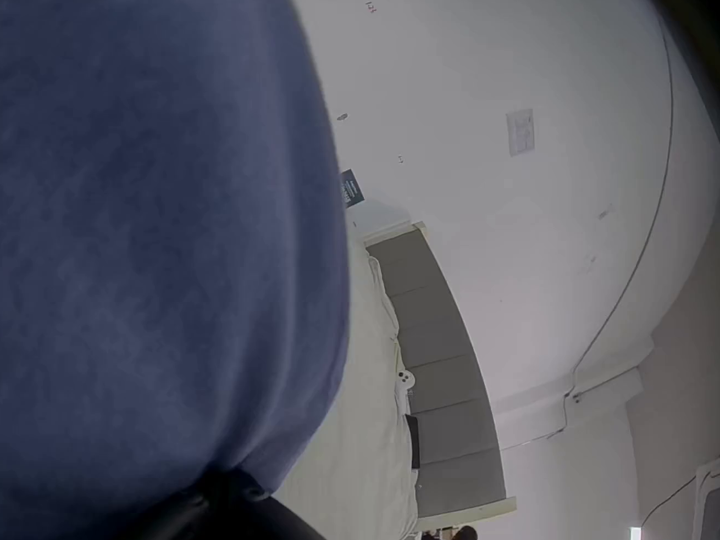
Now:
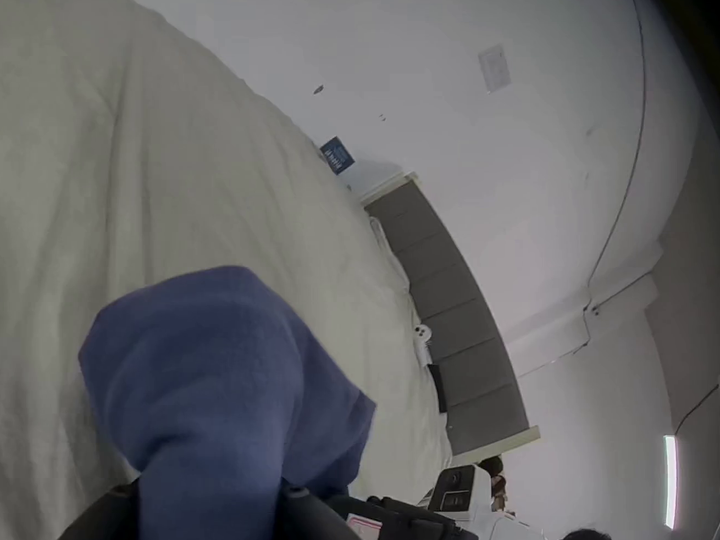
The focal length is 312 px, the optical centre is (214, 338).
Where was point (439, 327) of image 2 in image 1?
[423, 378]
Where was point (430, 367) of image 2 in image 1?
[408, 418]
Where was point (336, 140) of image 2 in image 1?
[349, 173]
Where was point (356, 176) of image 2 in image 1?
[364, 215]
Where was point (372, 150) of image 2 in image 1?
[384, 192]
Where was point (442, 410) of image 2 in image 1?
[414, 466]
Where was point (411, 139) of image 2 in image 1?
[425, 188]
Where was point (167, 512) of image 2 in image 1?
moved
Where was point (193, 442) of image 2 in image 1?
moved
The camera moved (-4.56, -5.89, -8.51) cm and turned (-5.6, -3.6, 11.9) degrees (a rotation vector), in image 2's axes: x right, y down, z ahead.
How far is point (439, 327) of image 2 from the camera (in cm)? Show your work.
In image 1: (423, 378)
Lens distortion: too large to triangulate
Depth: about 91.3 cm
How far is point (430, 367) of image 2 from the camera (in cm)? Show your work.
In image 1: (408, 418)
Lens distortion: too large to triangulate
Depth: about 84.7 cm
